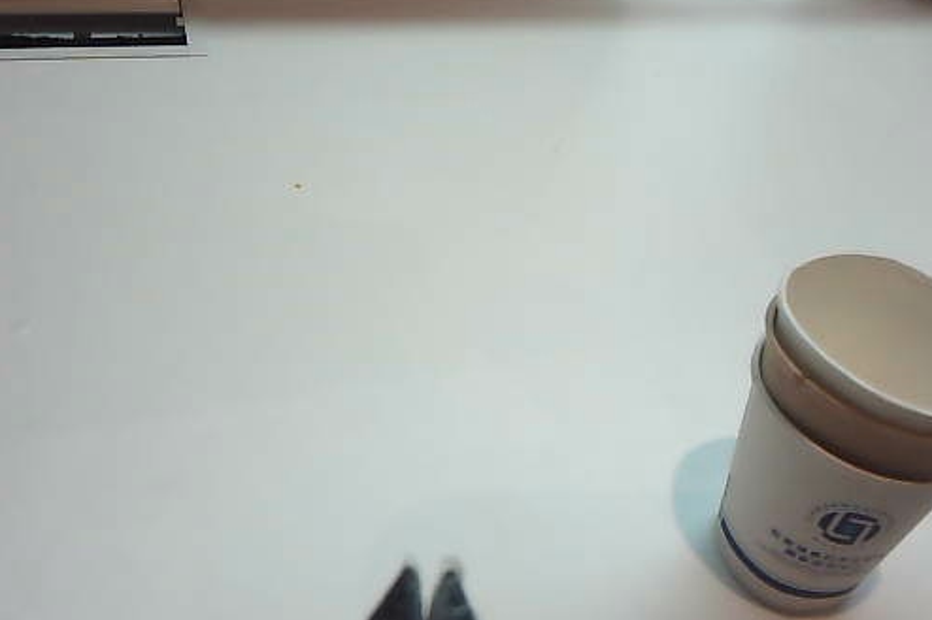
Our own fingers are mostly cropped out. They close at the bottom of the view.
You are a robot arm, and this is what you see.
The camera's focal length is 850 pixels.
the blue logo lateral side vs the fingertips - right
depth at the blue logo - 26.9 centimeters
